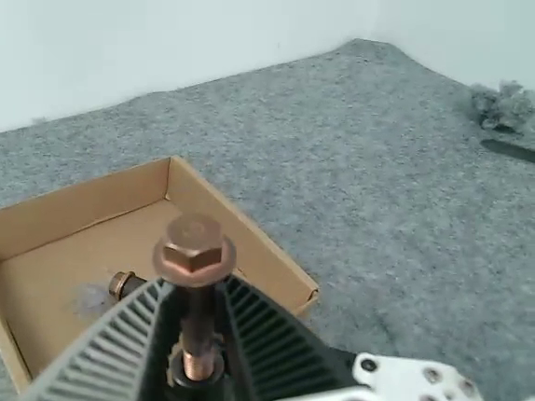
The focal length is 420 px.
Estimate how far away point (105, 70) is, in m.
0.489
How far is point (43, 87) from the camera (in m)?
0.458
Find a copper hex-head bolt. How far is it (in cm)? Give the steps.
Pixel: (194, 255)
Endpoints: (165, 234), (229, 274)
Size in the image = sqrt((229 - 165)**2 + (274 - 234)**2) = 75 px
Physical size ~ 2.0 cm
Distance from the camera = focal length * physical size / size in the image = 420 * 2.0 / 75 = 11.2 cm
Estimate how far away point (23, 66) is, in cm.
43.1
